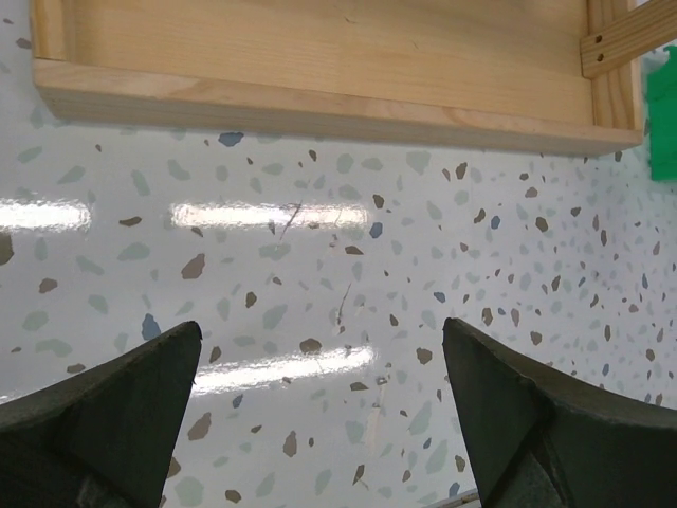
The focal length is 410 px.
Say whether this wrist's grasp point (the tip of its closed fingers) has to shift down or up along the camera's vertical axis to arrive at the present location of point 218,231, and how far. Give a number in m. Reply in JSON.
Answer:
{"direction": "up", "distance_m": 0.044}

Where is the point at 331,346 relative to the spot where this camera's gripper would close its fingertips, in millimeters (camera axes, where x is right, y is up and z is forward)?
(-3, -52, 204)

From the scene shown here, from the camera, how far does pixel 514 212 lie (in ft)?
1.47

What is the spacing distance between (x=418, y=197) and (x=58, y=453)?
355mm

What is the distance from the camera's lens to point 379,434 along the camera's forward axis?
0.37 meters

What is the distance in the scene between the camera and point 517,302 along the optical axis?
0.45 m

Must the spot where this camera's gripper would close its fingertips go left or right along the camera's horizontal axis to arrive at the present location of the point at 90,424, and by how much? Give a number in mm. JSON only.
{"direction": "left", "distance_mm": 43}

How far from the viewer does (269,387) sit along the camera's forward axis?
0.33 m

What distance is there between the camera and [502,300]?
0.44m

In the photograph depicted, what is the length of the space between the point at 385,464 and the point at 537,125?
1.140ft

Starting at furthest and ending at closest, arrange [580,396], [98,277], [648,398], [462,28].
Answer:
[648,398] > [462,28] > [98,277] > [580,396]

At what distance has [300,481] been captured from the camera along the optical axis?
337 mm

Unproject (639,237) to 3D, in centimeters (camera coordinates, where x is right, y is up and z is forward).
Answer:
(39.4, 2.6, 54.7)

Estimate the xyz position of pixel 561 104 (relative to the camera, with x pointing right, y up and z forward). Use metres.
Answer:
(0.251, 0.178, 0.475)

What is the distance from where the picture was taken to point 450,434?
404 mm

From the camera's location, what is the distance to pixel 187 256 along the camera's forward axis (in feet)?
1.00

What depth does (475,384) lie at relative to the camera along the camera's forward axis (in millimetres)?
115

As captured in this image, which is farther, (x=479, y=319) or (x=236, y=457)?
(x=479, y=319)

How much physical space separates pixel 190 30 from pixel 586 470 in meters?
0.35

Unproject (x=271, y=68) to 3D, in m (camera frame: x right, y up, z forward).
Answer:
(-0.059, 0.151, 0.328)

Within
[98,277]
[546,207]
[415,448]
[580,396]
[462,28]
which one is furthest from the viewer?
[546,207]

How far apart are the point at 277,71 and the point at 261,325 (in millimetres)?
204

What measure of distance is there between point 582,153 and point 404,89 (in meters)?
0.26

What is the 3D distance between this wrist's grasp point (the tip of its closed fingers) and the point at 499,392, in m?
0.07

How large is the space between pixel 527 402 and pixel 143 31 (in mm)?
333

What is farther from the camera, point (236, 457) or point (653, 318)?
point (653, 318)
